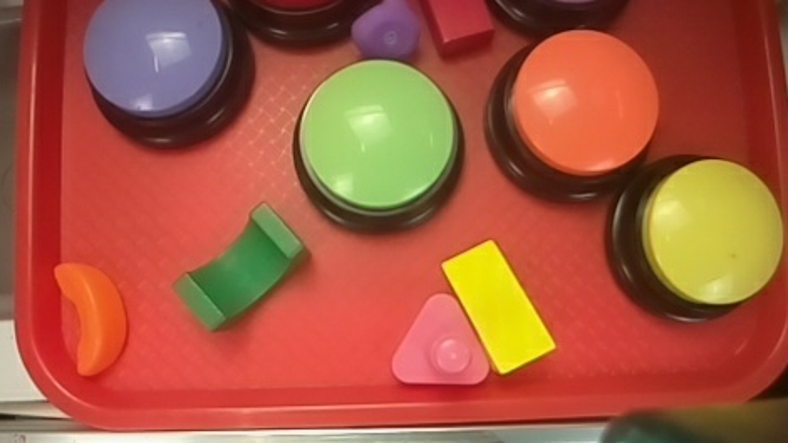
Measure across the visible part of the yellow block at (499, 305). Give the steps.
Real size ~ 3.1 cm
Opposite edges: (471, 320), (523, 293)
Apparent size = sqrt((523 - 471)**2 + (320 - 293)**2) = 59 px
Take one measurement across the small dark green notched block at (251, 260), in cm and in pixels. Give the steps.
Real size ~ 6.4 cm
Opposite edges: (195, 313), (287, 227)
Apparent size = sqrt((287 - 195)**2 + (313 - 227)**2) = 126 px
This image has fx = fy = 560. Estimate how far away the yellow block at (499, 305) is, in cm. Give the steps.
Depth = focal length * real size / apparent size = 560 * 3.1 / 59 = 29.4 cm
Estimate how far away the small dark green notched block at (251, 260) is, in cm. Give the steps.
Depth = focal length * real size / apparent size = 560 * 6.4 / 126 = 28.4 cm
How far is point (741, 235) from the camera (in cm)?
28.1
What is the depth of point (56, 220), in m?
0.301
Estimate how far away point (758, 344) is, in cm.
31.0
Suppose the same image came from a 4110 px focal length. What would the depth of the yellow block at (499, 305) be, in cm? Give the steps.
Depth = focal length * real size / apparent size = 4110 * 3.1 / 59 = 215.9 cm
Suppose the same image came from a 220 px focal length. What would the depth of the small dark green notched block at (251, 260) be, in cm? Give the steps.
Depth = focal length * real size / apparent size = 220 * 6.4 / 126 = 11.2 cm
